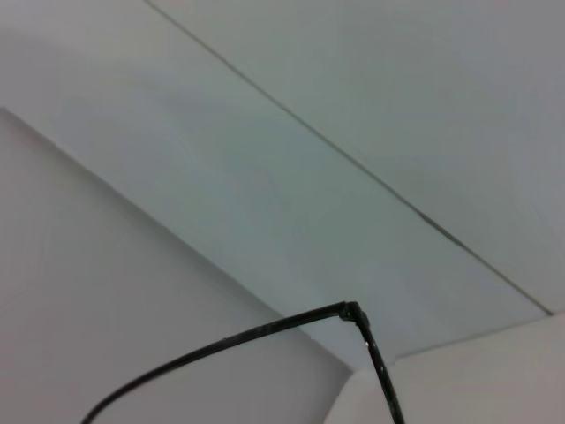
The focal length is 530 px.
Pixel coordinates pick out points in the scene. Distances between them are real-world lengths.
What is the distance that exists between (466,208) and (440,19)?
6.23 inches

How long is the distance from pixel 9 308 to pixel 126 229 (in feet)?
0.558

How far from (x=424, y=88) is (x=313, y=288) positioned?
34.5 centimetres

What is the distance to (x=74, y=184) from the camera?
71.9 cm

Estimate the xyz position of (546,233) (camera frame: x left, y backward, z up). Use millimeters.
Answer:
(-198, -413, -15)

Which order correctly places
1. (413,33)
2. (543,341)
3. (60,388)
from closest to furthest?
(413,33), (543,341), (60,388)

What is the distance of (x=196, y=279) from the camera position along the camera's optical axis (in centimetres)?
76.6

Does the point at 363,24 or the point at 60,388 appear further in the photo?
the point at 60,388

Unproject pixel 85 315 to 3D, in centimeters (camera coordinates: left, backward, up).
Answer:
(26.0, -69.0, -13.1)

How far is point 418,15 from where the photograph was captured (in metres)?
0.334

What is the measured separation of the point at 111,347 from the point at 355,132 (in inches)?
17.95

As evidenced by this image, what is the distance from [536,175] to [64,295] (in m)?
0.566

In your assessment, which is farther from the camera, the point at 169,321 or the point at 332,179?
the point at 169,321

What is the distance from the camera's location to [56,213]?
2.300 feet

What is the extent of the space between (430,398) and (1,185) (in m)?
0.576

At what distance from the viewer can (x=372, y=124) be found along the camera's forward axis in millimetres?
411

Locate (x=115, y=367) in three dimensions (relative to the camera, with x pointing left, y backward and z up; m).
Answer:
(0.222, -0.690, -0.197)

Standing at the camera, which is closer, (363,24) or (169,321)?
(363,24)

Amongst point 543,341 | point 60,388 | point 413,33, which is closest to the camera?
point 413,33

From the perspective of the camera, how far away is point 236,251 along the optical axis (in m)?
0.670

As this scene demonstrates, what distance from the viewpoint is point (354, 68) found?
38.2cm

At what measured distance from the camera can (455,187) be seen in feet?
1.371

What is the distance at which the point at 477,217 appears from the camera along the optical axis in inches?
16.95
